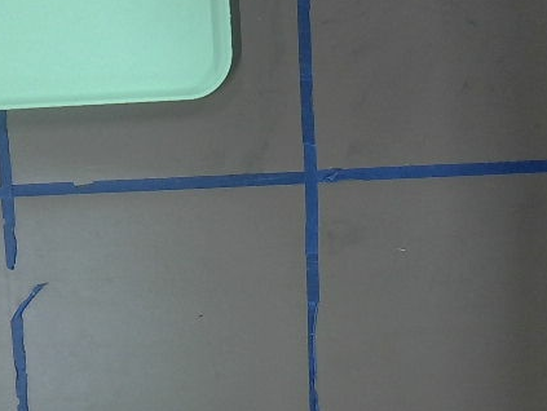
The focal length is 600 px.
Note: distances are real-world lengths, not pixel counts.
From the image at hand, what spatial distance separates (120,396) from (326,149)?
0.880 ft

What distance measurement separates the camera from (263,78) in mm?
483

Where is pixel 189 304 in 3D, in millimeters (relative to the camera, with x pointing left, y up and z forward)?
(70, -82, 492)

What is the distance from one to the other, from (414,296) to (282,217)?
12.8 centimetres

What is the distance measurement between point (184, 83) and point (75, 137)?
0.320 ft

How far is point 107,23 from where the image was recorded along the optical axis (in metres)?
0.472

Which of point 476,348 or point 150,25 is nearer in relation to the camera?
point 150,25

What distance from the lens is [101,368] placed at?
0.492 metres

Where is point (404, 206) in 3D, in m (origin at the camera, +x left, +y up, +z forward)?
(-0.106, -0.001, 0.496)

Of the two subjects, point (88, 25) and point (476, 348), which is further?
point (476, 348)

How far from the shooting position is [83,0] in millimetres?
470

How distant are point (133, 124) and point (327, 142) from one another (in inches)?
6.14

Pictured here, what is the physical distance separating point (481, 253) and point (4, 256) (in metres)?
0.392

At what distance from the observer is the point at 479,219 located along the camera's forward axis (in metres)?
0.499

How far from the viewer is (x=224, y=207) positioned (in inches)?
19.22

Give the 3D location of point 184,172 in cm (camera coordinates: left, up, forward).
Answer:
(7.2, 2.7, 48.5)

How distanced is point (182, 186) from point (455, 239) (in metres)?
0.227

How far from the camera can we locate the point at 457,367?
507mm

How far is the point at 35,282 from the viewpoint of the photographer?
1.588 ft

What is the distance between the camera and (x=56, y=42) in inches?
18.53
